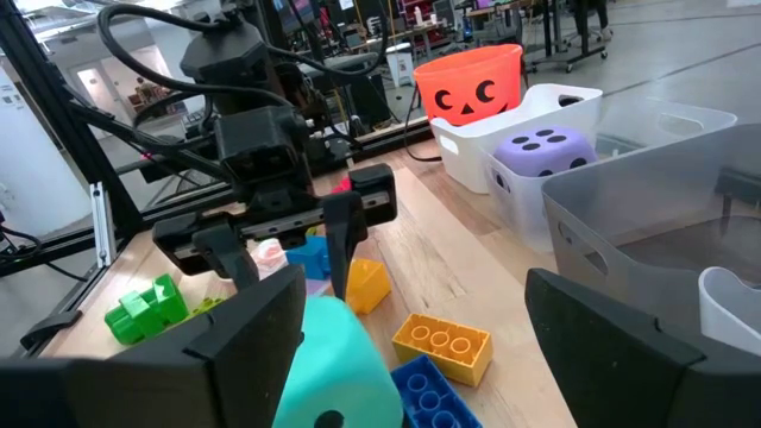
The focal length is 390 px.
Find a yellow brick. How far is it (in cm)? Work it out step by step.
Location: (456, 344)
Opposite edges: (397, 331), (489, 362)
Apparent span = √((489 - 397)² + (362 - 331)²) = 97 px
Physical span ≈ 6.8 cm
Depth = focal length · physical span / apparent span = 390 · 6.8 / 97 = 27.3 cm
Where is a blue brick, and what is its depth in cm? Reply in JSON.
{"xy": [434, 404], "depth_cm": 23.3}
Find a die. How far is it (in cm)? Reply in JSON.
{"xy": [548, 150], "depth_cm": 36.3}
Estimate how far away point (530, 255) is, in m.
0.370
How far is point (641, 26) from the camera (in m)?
4.980
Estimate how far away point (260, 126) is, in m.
0.260
